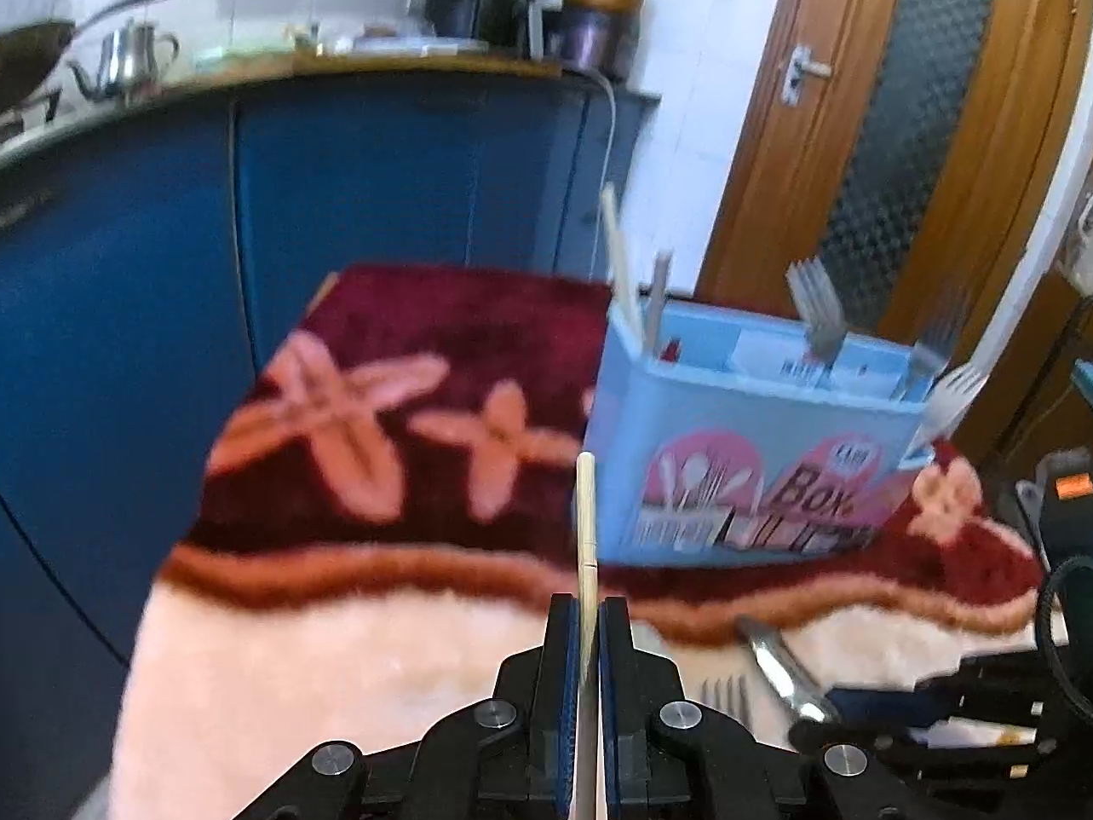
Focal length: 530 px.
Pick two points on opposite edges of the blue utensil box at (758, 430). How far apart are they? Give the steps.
True size ≈ 12.5 cm
Edge pixels: (756, 563), (760, 315)
Size in pixels = √((760 - 756)² + (563 - 315)²) = 248 px
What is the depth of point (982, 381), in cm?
24.3
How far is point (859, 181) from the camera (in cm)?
110.8
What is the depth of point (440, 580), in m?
0.218
